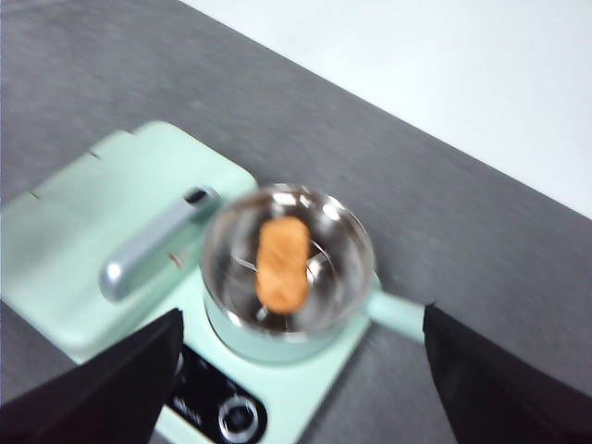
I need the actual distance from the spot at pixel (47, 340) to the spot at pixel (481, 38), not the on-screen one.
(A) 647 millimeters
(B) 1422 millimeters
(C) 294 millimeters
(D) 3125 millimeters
A
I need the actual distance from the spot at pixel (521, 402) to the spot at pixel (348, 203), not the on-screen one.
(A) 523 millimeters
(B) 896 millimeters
A
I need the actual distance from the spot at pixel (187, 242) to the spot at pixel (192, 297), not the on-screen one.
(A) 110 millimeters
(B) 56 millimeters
B
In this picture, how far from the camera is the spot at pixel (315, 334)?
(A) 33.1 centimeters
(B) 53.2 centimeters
A
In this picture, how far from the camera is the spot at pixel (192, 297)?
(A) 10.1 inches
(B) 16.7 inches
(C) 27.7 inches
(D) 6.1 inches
B
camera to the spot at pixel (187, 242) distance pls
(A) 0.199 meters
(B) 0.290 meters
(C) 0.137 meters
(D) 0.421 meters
D
